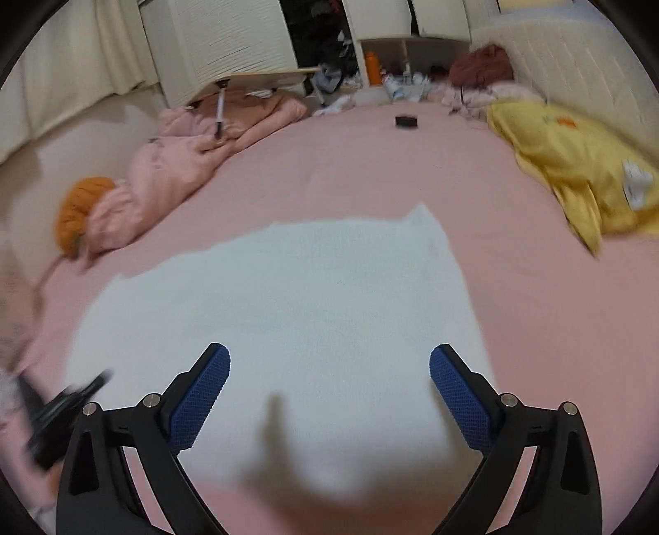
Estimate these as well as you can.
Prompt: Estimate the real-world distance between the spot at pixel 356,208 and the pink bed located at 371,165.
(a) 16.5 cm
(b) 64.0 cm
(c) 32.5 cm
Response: (a)

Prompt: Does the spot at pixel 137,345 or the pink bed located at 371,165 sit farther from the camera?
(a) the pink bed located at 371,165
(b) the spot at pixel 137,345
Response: (a)

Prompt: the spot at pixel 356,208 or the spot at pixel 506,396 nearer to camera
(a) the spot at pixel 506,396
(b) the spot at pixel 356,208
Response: (a)

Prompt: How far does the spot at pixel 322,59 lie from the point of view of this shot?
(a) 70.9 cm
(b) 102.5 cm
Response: (b)

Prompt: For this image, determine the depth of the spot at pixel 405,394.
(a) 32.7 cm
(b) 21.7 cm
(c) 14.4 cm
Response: (c)

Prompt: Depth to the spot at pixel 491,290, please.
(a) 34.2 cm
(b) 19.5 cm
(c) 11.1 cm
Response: (b)

